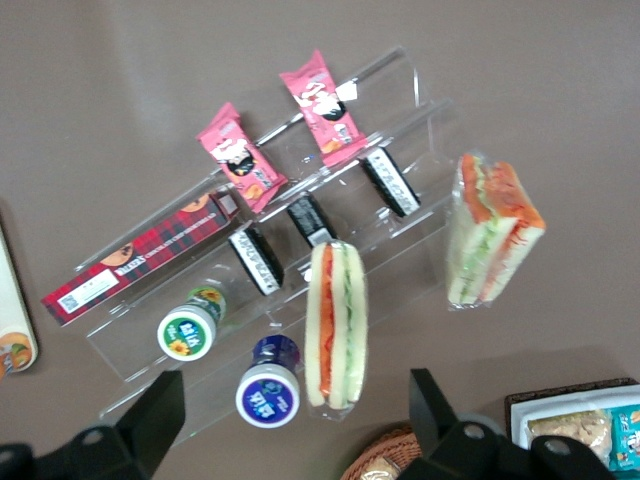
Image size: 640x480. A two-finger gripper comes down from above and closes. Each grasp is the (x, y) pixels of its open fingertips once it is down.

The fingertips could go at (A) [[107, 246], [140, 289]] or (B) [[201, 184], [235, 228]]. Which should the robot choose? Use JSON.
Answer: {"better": "A", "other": "off_balance"}

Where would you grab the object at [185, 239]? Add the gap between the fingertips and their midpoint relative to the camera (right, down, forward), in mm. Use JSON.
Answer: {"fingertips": [[129, 234], [159, 276]], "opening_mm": 62, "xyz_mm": [-215, 18, 460]}

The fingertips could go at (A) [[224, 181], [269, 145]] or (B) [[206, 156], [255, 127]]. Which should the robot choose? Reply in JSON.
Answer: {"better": "B", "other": "blocked"}

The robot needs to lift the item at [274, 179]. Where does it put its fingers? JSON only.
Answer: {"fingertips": [[196, 151], [267, 140]]}

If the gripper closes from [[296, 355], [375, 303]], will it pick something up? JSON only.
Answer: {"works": false, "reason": "slips"}

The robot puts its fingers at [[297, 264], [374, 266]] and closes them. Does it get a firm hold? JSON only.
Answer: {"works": false, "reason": "off_balance"}

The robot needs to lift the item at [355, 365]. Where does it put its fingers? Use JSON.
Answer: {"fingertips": [[294, 333], [376, 334]]}

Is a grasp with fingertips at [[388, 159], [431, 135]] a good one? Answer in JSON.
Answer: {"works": false, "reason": "finger_hits_object"}

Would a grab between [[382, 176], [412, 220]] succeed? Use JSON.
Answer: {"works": false, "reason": "finger_hits_object"}

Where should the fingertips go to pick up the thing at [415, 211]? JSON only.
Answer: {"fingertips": [[368, 196], [407, 169]]}

